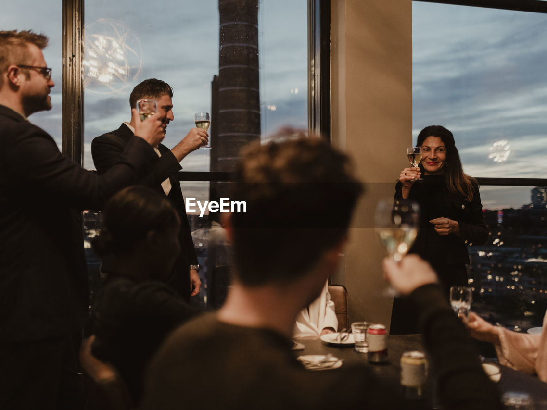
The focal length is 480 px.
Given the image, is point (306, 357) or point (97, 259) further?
point (97, 259)

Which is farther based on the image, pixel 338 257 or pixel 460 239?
pixel 460 239

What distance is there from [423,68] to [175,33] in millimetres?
1688

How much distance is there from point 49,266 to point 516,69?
11.4 ft

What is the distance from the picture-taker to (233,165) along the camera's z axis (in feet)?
10.0

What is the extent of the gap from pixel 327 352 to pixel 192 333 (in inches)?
44.1

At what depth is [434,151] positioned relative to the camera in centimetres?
279

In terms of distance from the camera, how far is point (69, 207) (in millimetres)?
1492

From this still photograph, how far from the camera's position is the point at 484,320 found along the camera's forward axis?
4.85 ft

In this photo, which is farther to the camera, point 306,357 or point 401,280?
point 306,357

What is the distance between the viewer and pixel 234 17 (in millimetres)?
3117

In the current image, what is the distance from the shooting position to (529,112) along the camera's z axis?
358cm

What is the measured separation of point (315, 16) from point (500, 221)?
1920 millimetres

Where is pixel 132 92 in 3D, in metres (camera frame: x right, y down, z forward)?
(-0.68, -0.54, 2.33)

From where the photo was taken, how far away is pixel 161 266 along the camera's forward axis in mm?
1453

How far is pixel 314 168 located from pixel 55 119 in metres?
2.59

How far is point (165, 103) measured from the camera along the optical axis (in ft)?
7.56

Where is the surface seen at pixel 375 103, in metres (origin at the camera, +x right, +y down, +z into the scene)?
(0.65, -0.64, 3.07)

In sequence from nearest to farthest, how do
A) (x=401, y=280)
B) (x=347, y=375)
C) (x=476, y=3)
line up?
(x=347, y=375)
(x=401, y=280)
(x=476, y=3)

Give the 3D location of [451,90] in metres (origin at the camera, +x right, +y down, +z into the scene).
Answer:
(1.25, -0.81, 3.44)

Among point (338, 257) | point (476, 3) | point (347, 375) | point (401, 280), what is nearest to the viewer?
point (347, 375)

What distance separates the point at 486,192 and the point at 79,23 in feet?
9.47

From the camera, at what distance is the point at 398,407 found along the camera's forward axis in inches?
20.7
